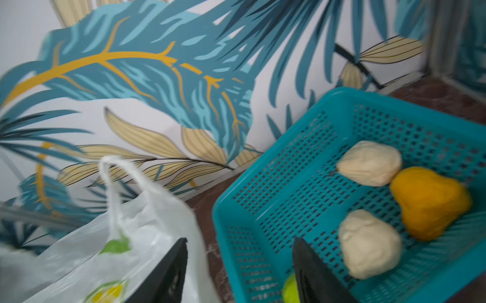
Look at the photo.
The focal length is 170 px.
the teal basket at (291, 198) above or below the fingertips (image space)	Above
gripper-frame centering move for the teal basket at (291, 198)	Right 11.4 cm / down 17.3 cm
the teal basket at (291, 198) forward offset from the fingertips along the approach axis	23.3 cm
